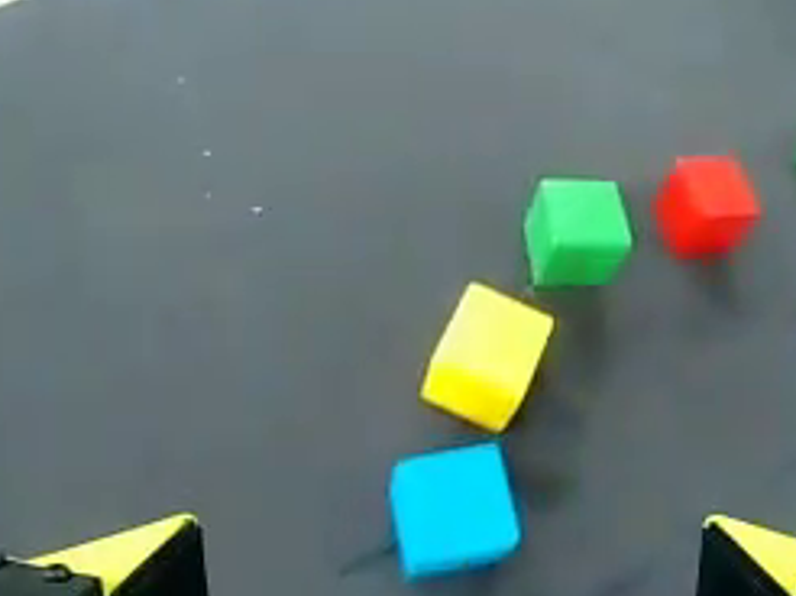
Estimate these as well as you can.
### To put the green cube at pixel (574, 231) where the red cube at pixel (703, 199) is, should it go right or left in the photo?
Right.

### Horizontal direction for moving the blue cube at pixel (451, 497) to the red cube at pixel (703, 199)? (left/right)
Right.

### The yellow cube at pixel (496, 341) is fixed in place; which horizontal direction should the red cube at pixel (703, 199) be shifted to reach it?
Left.

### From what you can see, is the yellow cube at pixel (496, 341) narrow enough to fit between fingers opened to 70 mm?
Yes.

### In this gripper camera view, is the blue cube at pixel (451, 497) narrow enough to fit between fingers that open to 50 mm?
Yes.

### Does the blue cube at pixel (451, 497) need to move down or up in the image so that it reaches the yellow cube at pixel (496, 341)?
Up.

